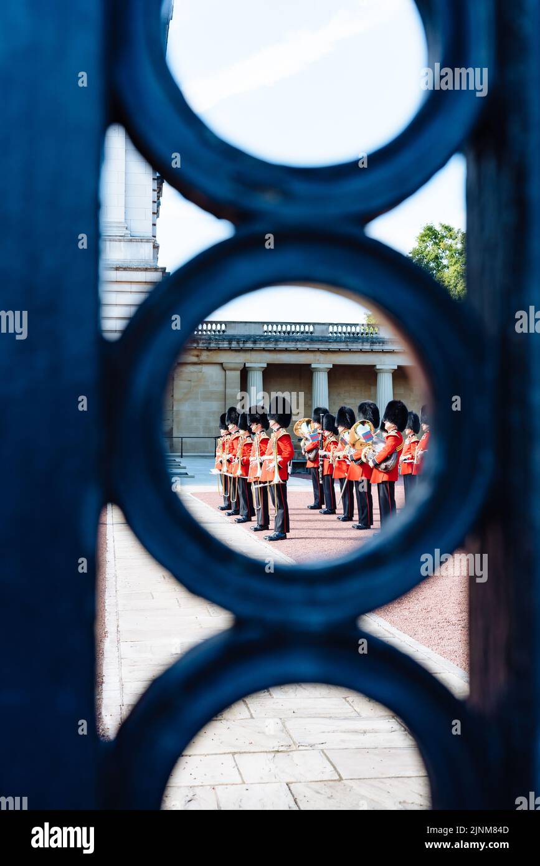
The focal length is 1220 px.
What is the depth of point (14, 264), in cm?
43.5
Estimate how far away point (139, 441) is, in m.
0.437
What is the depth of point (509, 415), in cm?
44.0
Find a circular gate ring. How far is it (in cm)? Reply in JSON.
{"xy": [436, 361], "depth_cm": 43.9}
